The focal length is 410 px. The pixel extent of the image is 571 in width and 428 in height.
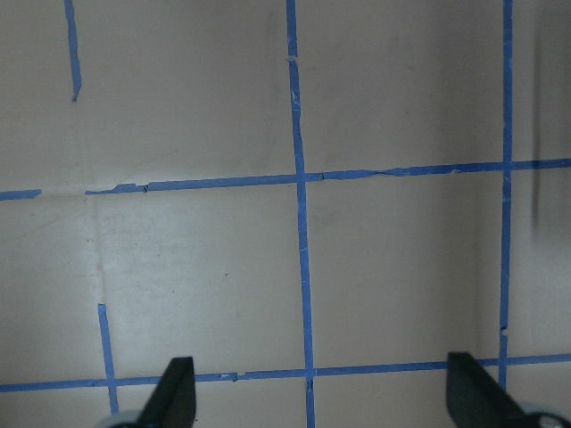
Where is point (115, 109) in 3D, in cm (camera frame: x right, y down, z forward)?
(-19.4, -11.8, 46.8)

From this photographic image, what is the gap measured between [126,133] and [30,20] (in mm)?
159

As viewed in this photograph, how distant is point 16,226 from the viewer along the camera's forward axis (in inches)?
19.16

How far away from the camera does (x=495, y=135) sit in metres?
0.470

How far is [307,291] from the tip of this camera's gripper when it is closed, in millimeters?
338

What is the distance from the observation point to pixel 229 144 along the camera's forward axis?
0.473 m

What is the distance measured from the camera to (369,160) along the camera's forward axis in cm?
47.5

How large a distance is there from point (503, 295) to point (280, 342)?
274 mm

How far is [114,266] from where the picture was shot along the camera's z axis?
19.40 inches

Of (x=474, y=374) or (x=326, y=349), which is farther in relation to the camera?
(x=326, y=349)

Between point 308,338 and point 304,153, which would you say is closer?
point 304,153

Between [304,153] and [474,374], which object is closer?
[474,374]

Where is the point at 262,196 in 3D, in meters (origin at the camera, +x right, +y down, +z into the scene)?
(-0.029, -0.020, 0.481)

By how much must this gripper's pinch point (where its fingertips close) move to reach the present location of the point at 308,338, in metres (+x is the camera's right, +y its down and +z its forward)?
(0.014, 0.094, 0.344)

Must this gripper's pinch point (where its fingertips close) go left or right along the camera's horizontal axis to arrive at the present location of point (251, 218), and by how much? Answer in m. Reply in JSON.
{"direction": "left", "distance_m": 0.054}

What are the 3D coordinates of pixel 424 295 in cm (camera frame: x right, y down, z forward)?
(16.4, 9.8, 49.6)

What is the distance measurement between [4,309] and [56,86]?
27.5 centimetres

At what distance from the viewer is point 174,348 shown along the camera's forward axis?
507 mm

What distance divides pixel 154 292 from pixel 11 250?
6.96 inches

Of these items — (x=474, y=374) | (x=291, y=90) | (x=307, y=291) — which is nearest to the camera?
(x=474, y=374)

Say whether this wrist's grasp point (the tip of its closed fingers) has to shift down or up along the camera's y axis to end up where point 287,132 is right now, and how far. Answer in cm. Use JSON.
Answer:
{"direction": "up", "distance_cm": 15.0}

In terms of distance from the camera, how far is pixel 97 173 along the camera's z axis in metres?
0.478

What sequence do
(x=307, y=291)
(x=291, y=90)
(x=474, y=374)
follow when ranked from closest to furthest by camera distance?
(x=474, y=374)
(x=291, y=90)
(x=307, y=291)

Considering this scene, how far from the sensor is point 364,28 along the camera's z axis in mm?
455

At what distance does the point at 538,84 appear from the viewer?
46.2cm

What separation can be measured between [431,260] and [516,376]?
0.185 metres

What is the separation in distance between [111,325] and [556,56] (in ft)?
1.970
